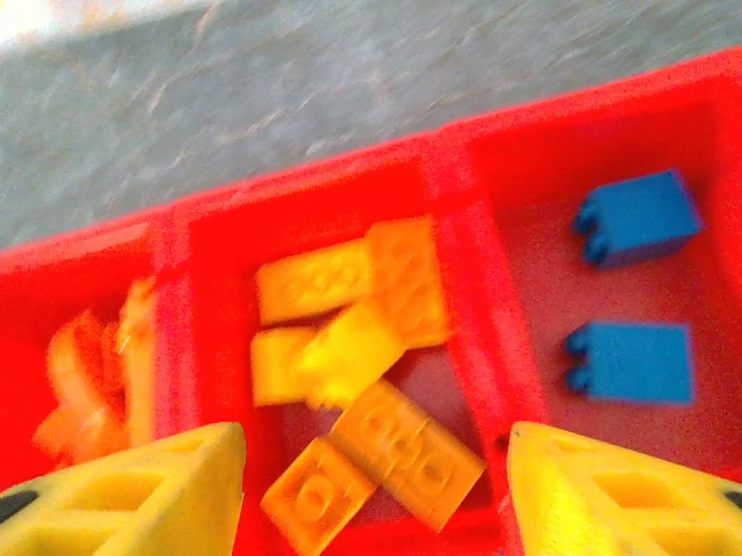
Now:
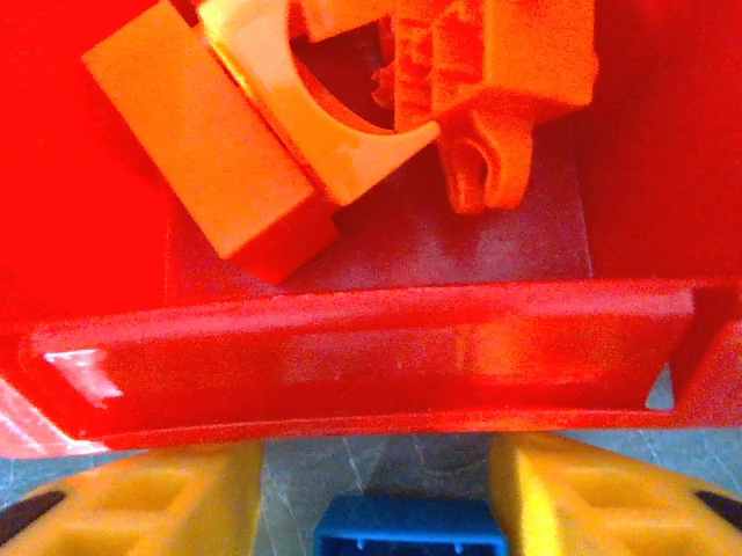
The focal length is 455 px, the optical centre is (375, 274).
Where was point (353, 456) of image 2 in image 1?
out of view
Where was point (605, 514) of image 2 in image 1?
on the gripper
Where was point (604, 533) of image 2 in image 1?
on the gripper
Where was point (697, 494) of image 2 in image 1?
on the gripper
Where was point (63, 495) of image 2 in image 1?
on the gripper
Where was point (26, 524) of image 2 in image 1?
on the gripper
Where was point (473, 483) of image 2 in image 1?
out of view
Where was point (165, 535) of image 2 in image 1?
on the gripper
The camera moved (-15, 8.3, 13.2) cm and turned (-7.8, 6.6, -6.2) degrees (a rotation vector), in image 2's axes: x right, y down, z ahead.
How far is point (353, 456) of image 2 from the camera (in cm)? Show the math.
Same point in image 1: out of view, so can't triangulate
Depth ≈ 9.9 cm
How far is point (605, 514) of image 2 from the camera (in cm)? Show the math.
Same point in image 1: it moves with the camera, so can't triangulate
Depth ≈ 5.9 cm
